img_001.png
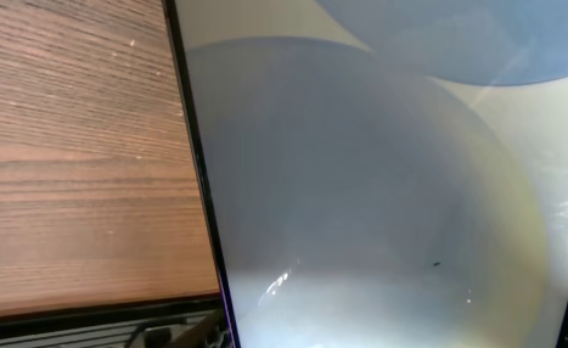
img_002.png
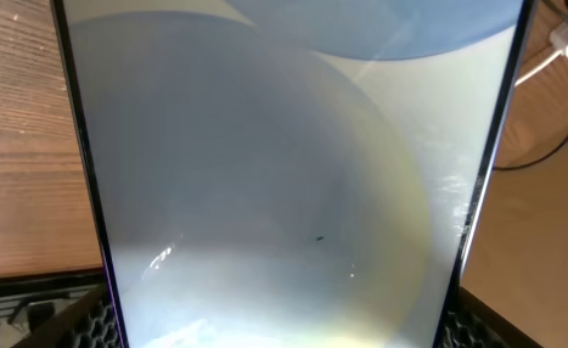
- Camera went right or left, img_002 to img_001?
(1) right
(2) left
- 2
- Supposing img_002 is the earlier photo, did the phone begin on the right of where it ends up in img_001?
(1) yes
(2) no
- 2
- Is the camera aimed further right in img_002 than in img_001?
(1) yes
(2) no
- 1
